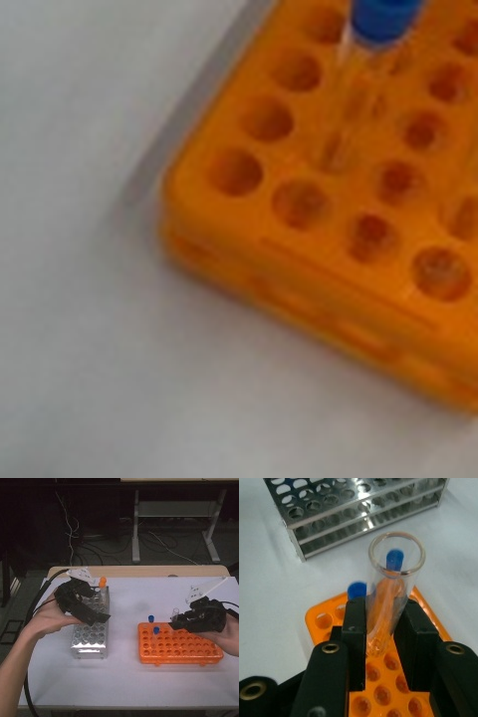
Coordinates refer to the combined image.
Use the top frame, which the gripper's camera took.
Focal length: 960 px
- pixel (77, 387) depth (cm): 29.9
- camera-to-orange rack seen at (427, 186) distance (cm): 29.6
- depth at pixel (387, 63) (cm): 24.4
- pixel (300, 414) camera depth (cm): 30.7
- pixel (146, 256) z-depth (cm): 32.5
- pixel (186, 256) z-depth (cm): 30.6
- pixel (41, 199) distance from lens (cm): 32.9
